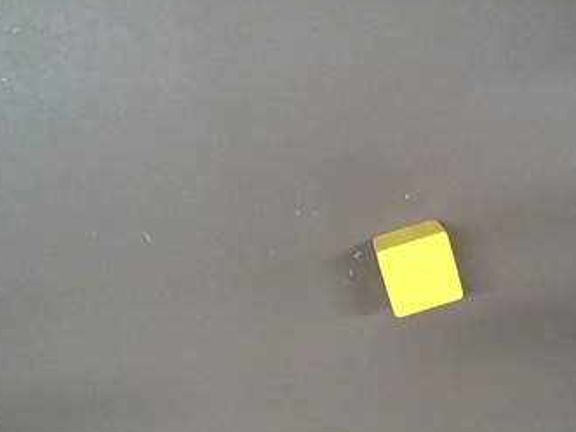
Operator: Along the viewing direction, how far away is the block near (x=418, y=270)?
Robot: about 44.4 centimeters
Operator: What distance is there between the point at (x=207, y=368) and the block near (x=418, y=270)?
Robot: about 18.4 centimeters
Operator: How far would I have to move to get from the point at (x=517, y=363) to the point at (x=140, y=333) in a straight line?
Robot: about 29.0 centimeters
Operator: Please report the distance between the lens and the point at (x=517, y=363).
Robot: about 50.2 centimeters
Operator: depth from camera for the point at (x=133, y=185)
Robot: about 49.6 centimeters
